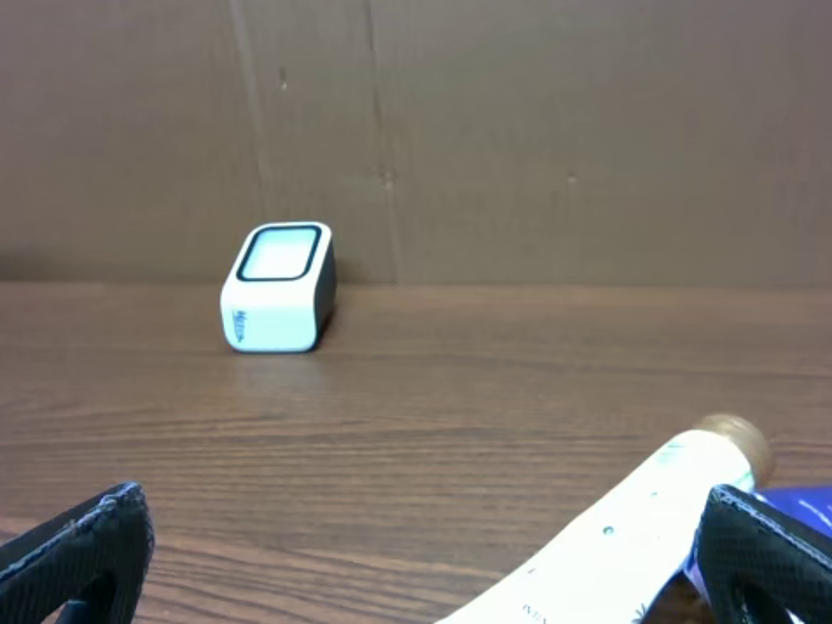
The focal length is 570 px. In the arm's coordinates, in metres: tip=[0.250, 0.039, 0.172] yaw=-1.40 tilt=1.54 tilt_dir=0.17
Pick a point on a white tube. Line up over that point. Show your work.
White tube: at (591, 579)
Where the gripper would land: below the picture
Gap right in the picture ≈ 0.064 m
Gap up in the picture ≈ 0.099 m
Picture right, in the arm's axes = (cos(yaw), sin(yaw)) = (cos(-1.40), sin(-1.40)) = (0.170, -0.985)
Picture up, in the arm's axes = (-sin(yaw), cos(yaw)) = (0.985, 0.170)
Move = gap right · picture right + gap up · picture up = 0.064 · (0.170, -0.985) + 0.099 · (0.985, 0.170) = (0.108, -0.046) m
Target = tip + move = (0.250, 0.039) + (0.108, -0.046) = (0.358, -0.007) m
Distance to move = √(0.108² + (-0.046)²) = 0.117 m
Lined up to begin with (within 0.02 m)? 0.117 ≥ 0.02, so no
